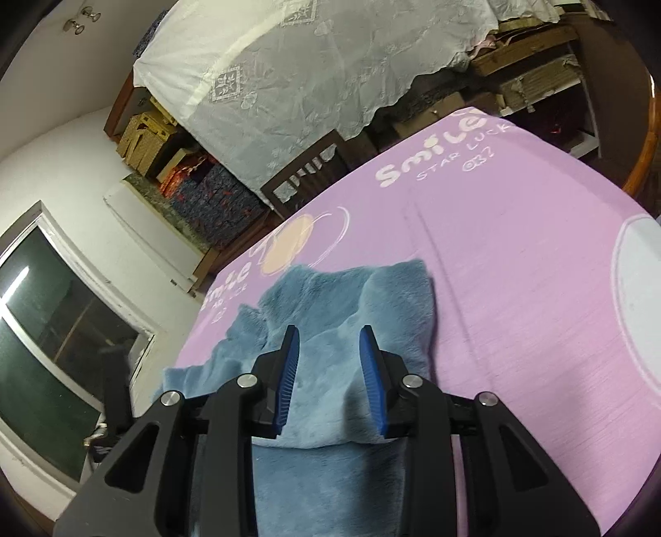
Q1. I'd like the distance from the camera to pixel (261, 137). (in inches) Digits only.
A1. 37.2

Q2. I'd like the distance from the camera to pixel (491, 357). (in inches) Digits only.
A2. 5.4

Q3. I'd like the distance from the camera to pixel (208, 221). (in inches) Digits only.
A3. 57.8

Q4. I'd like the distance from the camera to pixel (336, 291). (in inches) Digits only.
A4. 11.0

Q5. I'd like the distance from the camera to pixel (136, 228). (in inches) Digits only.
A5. 46.1

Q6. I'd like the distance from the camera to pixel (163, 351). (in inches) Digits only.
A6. 43.8

